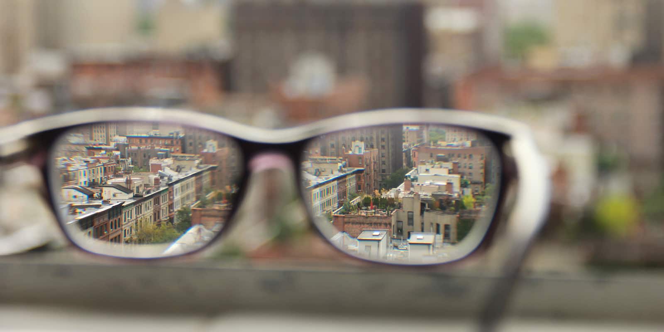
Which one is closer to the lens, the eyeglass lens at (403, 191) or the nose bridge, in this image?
eyeglass lens
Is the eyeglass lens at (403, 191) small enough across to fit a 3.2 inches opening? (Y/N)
Y
